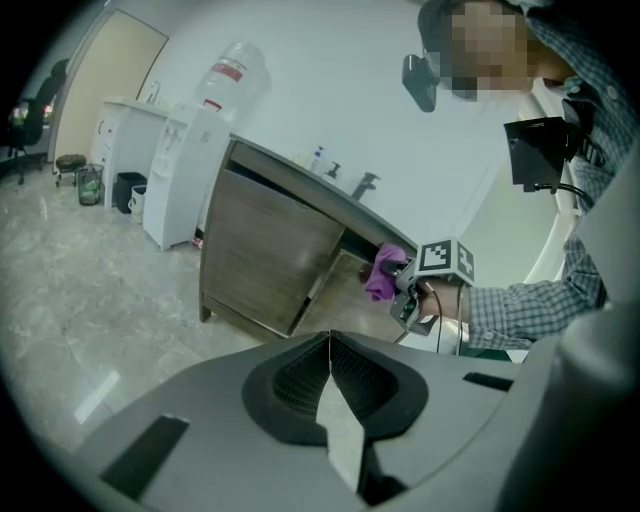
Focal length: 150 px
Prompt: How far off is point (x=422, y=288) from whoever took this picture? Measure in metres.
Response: Somewhere near 0.223 metres.

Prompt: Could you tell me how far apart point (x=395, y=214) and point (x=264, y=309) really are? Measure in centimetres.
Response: Approximately 80.6 centimetres.

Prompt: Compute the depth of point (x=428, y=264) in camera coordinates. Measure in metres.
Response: 0.210 metres, roughly.

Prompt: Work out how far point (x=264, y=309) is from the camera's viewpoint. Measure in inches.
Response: Looks like 19.6 inches.

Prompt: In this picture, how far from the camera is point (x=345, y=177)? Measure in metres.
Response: It's about 0.758 metres away.

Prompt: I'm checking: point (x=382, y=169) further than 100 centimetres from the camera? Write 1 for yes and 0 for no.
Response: 0

